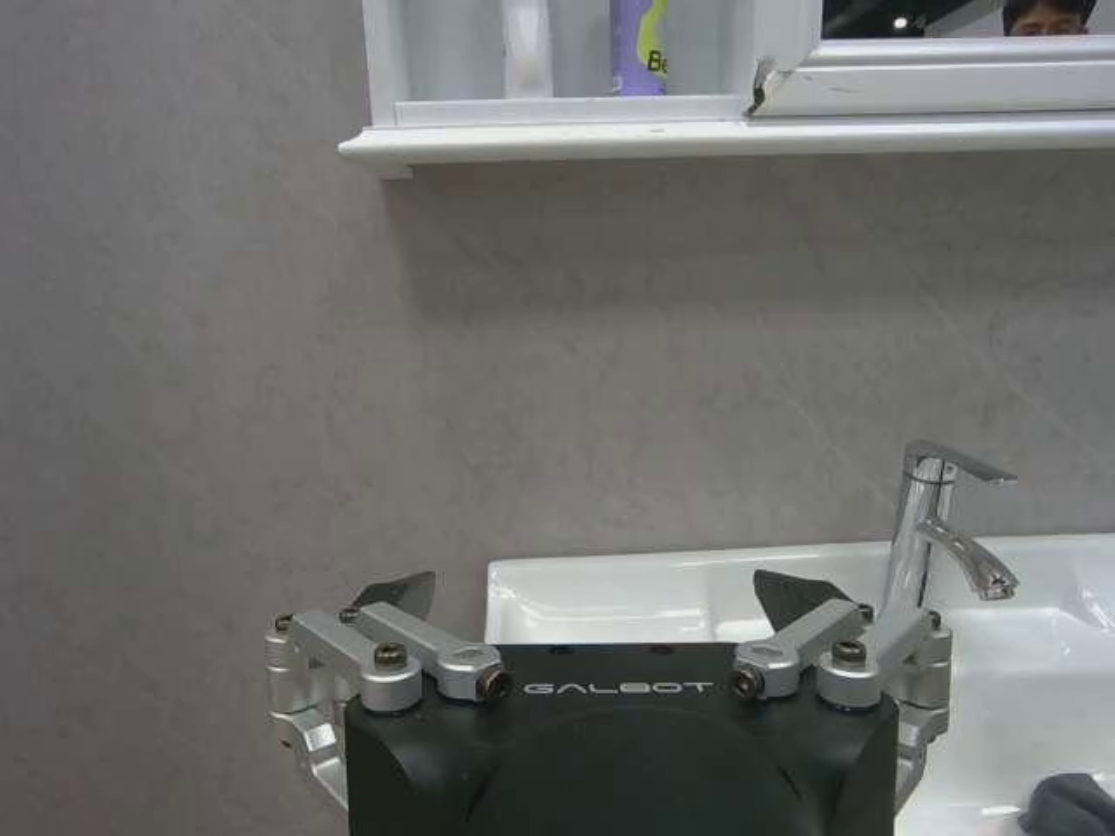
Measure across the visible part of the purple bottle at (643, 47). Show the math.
Actual span ~ 3.7 cm
Endpoints: (614, 47), (662, 47)
Apparent span = 662 - 614 = 48 px
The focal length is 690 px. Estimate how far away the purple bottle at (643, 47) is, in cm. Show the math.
Distance from the camera = focal length * actual span / apparent span = 690 * 3.7 / 48 = 53.2 cm
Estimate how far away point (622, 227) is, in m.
0.62
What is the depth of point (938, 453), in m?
0.59
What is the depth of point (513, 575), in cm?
67.5
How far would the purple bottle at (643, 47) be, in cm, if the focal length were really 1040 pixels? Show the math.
Distance from the camera = focal length * actual span / apparent span = 1040 * 3.7 / 48 = 80.2 cm
